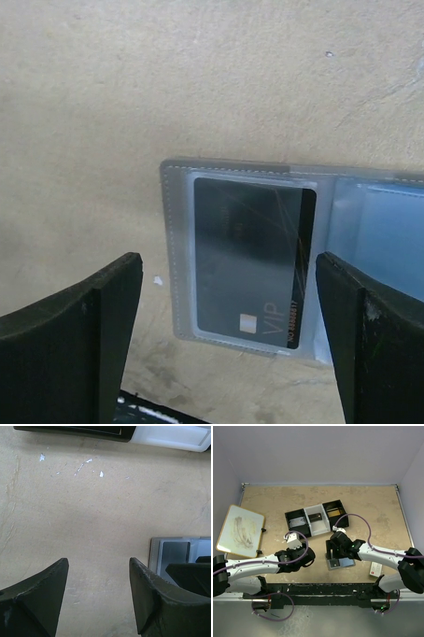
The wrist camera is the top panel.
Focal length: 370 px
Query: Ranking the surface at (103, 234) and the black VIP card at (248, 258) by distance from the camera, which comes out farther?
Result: The surface at (103, 234).
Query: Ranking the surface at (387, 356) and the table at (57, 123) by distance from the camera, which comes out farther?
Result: The table at (57, 123).
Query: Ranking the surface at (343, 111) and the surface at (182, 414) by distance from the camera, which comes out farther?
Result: The surface at (182, 414).
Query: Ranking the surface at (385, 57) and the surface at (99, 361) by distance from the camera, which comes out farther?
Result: The surface at (385, 57).
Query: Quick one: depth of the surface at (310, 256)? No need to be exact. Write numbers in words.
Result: Sixteen centimetres.
